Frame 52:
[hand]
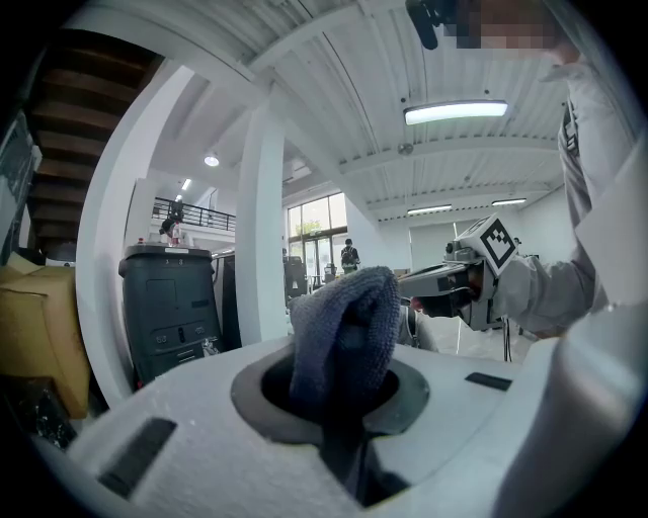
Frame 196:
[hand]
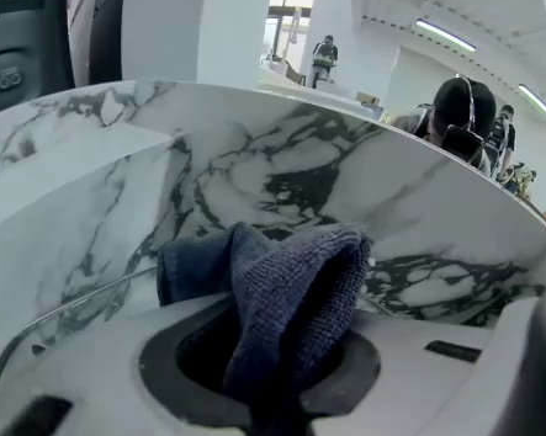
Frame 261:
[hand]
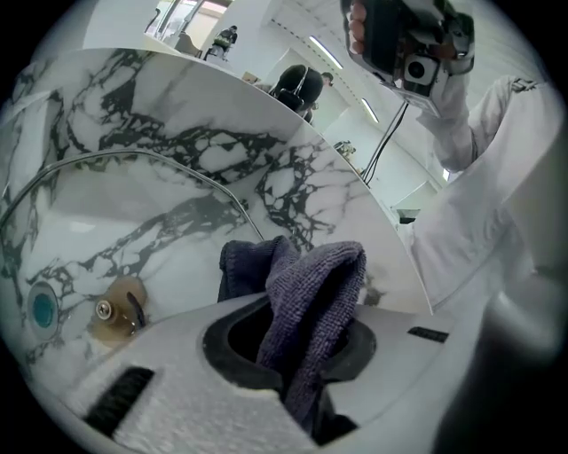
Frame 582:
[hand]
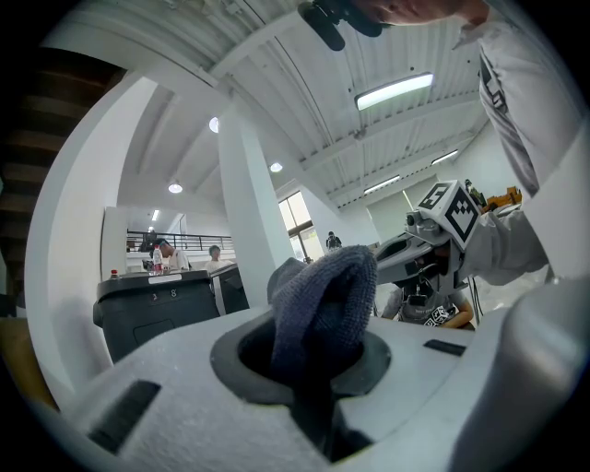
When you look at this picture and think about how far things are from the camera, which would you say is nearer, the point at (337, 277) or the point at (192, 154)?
the point at (337, 277)

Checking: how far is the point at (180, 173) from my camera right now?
256.7 centimetres

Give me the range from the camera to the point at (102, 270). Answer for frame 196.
10.2 centimetres

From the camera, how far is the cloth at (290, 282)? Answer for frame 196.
6.9 centimetres

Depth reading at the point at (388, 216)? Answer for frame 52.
461.6 centimetres

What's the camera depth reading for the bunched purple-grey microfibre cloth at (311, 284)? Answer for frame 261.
6.6 centimetres

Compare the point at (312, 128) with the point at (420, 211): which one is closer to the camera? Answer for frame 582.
the point at (420, 211)

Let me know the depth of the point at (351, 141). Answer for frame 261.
286.8 centimetres

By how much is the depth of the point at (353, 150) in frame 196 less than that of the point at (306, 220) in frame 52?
526.0 centimetres

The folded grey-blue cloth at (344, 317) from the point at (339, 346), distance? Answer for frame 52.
1.4 centimetres

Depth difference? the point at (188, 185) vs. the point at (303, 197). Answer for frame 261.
5.0 centimetres

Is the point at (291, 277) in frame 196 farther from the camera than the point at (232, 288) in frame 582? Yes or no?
no

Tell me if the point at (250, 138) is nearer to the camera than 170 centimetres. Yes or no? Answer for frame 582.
yes

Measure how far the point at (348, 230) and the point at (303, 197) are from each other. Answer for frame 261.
5.5 centimetres

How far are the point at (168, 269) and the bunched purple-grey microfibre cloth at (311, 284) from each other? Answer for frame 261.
14.7 centimetres

